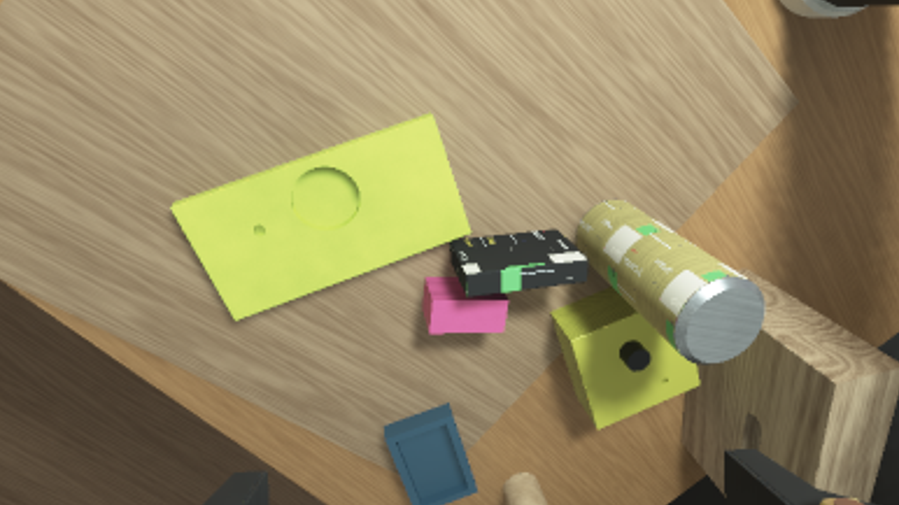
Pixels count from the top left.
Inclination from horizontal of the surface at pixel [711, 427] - 90°
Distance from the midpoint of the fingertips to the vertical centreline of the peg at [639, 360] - 217 mm
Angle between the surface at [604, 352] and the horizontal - 0°
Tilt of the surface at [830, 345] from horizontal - 90°
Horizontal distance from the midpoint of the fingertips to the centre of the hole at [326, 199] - 46 mm
